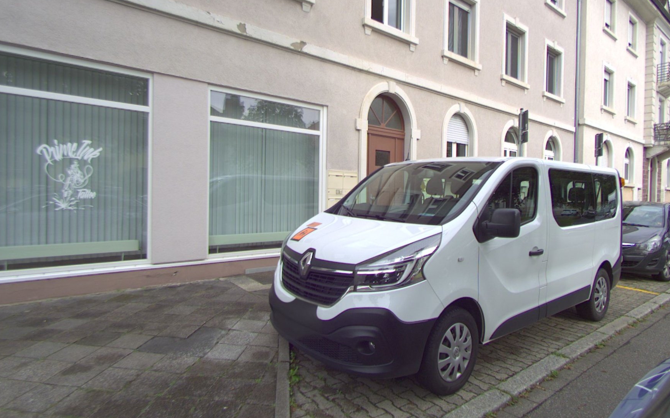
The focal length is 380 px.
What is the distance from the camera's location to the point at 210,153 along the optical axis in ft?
20.6

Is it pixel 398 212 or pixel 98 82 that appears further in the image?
pixel 98 82

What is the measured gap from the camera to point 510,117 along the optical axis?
37.1ft

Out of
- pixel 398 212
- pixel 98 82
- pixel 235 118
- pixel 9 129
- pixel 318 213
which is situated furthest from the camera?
pixel 235 118

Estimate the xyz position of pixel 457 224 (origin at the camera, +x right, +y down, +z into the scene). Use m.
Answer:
(0.96, 0.12, 2.97)

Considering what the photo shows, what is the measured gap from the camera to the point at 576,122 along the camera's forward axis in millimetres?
14220

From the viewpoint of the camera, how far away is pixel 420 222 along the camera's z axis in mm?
3013

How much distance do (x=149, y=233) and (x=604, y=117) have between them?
17.3 m

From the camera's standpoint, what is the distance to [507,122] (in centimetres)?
1118

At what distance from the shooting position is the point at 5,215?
479cm

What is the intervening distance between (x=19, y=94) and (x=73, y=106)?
559 millimetres

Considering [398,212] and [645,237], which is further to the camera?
[645,237]

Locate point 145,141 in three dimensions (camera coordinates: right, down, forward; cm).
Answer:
(-277, -94, 560)

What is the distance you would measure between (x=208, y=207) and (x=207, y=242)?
1.86 ft

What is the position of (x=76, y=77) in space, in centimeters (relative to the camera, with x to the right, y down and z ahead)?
(-350, -173, 519)

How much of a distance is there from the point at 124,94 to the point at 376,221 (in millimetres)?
4346

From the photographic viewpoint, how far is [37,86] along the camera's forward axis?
466cm

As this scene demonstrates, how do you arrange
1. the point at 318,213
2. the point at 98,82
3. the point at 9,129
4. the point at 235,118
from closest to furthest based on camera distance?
the point at 318,213 < the point at 9,129 < the point at 98,82 < the point at 235,118

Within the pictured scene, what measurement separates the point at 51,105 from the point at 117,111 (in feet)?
2.42

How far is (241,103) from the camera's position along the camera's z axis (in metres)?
6.59

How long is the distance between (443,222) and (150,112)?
450 centimetres

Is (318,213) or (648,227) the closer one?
(318,213)

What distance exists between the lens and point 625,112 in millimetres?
16837
